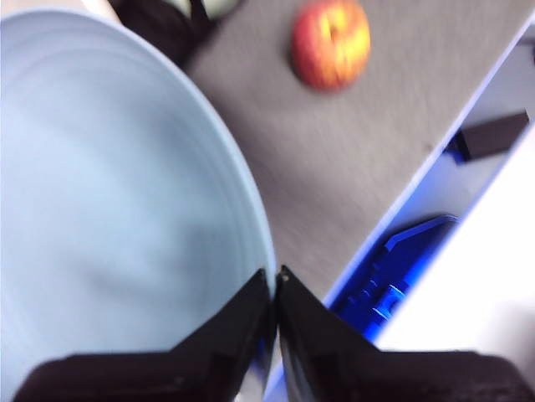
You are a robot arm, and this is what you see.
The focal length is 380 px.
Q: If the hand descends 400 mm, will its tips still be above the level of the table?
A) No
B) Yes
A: A
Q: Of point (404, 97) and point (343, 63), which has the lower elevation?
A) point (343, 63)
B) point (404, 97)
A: B
